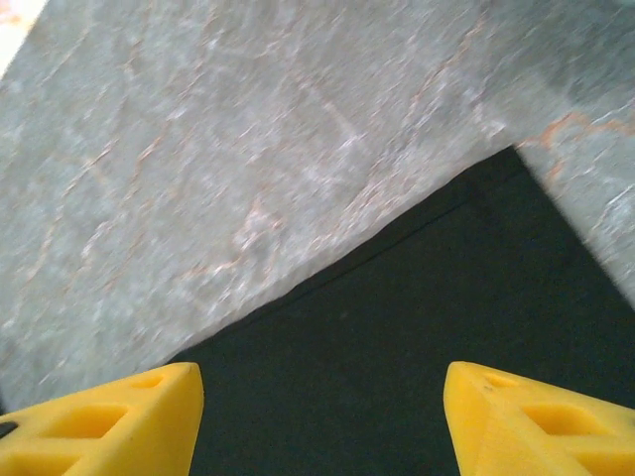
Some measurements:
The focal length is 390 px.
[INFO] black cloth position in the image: (397, 327)
